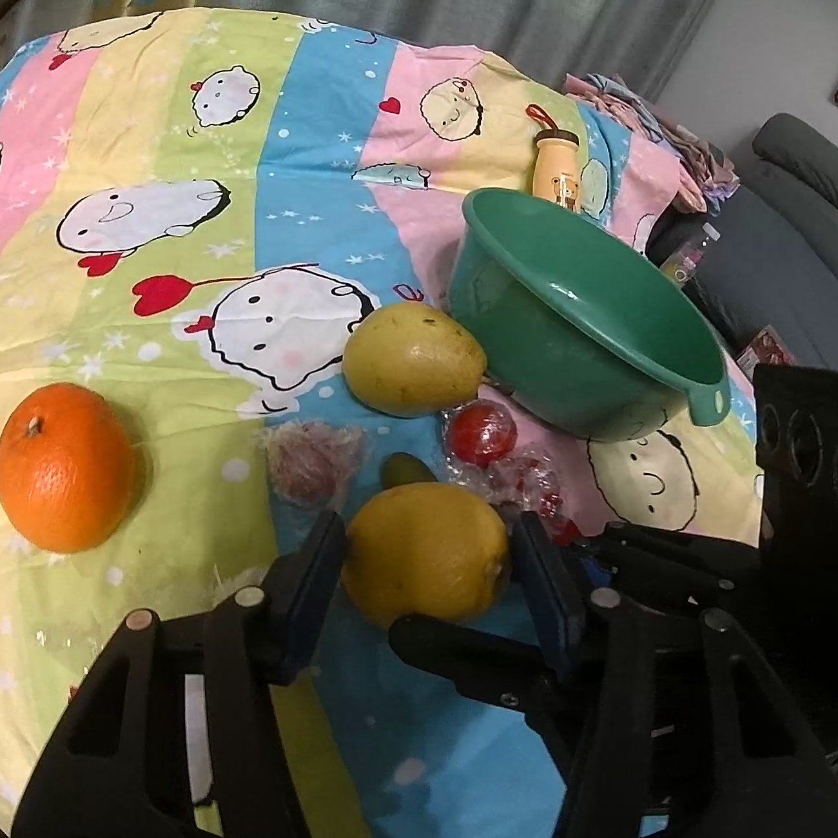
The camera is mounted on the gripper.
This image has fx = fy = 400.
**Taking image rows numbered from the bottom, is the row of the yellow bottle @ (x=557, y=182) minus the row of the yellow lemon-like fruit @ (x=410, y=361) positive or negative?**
Positive.

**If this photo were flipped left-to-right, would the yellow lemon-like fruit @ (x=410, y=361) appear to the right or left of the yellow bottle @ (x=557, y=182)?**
Right.

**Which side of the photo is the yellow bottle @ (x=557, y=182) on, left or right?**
Right.

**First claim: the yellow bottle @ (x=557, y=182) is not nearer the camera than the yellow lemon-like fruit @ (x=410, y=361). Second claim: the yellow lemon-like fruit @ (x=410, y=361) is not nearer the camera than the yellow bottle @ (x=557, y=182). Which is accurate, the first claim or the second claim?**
The first claim.

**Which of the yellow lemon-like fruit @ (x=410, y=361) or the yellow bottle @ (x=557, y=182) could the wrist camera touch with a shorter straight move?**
The yellow lemon-like fruit.

